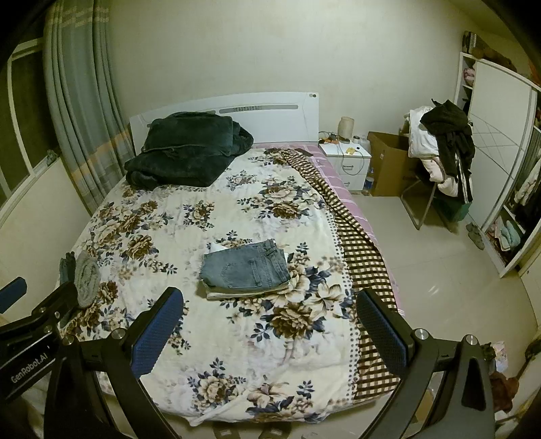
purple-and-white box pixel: purple-and-white box not found
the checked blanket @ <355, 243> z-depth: 0.95 metres
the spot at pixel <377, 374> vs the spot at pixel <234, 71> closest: the spot at pixel <377, 374>
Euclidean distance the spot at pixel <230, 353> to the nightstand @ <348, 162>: 1.86 metres
